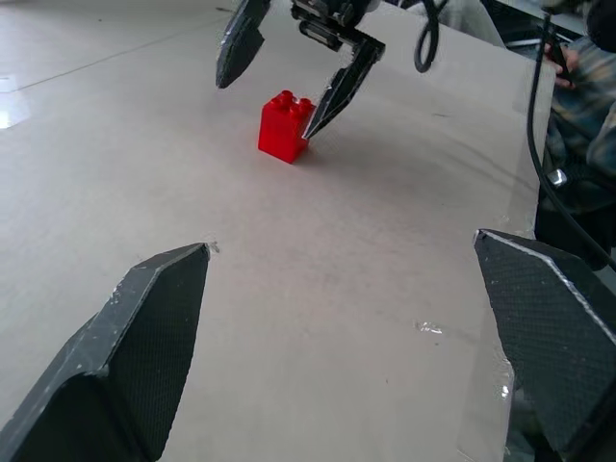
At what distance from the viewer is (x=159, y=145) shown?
26.9cm

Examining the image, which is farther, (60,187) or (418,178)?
(418,178)

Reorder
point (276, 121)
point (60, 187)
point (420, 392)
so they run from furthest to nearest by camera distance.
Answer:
point (276, 121), point (60, 187), point (420, 392)

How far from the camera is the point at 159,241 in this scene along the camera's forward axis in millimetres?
212

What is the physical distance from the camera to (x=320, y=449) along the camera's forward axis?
155 mm

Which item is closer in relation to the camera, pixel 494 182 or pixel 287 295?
pixel 287 295

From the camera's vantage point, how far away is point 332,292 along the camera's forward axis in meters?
0.212

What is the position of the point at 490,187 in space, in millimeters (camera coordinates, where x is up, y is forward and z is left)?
(38, 314, -152)

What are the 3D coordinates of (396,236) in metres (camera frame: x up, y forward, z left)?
(-0.003, 0.252, -0.058)

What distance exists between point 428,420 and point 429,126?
0.277 metres

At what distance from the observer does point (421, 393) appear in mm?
181

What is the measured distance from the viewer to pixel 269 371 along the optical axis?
0.572ft

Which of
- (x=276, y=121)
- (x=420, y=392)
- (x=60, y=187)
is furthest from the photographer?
(x=276, y=121)

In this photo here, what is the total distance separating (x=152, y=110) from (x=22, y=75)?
0.106 metres

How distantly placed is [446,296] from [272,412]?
121 millimetres

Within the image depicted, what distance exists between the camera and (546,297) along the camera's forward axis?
71 mm

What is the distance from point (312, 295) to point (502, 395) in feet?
0.355

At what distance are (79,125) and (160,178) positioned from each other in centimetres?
8.1

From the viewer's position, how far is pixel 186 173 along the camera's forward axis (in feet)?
0.833

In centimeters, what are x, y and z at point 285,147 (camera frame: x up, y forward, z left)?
(6.2, 27.8, 1.6)

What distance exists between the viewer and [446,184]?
30.5 cm

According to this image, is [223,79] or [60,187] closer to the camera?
[60,187]

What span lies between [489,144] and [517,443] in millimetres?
275
